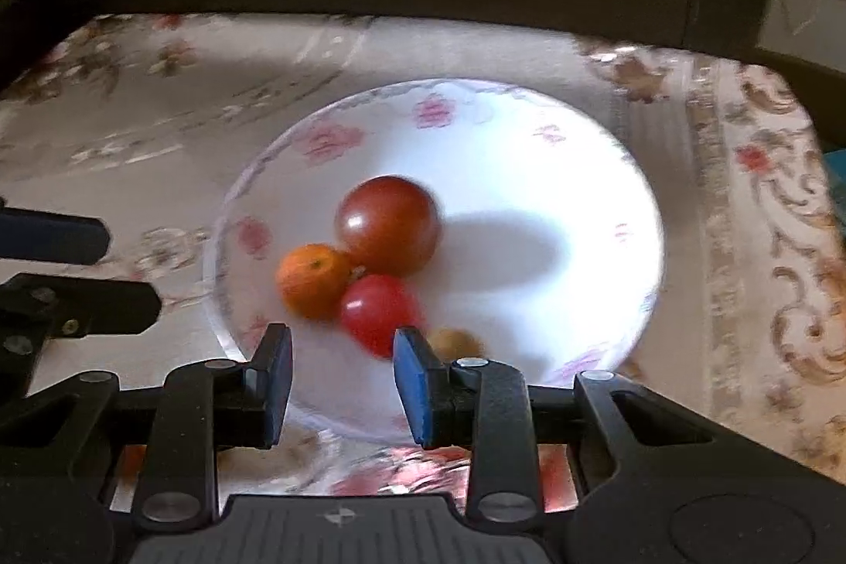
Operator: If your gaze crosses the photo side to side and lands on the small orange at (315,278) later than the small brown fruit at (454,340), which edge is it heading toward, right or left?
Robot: left
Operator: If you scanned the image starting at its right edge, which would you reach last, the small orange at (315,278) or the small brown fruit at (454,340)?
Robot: the small orange
